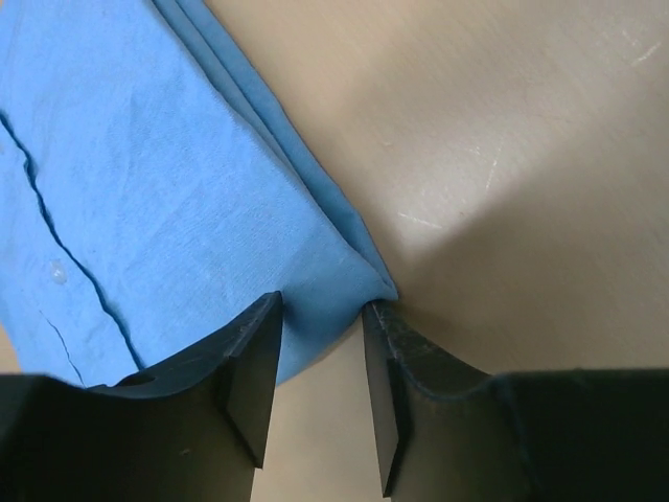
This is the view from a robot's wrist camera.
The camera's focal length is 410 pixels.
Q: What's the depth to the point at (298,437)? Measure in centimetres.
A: 18
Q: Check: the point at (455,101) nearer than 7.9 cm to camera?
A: Nope
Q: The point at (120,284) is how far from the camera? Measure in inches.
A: 8
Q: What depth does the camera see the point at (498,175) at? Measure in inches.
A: 5
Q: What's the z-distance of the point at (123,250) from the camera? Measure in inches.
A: 8
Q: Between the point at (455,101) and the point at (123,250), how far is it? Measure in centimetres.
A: 16
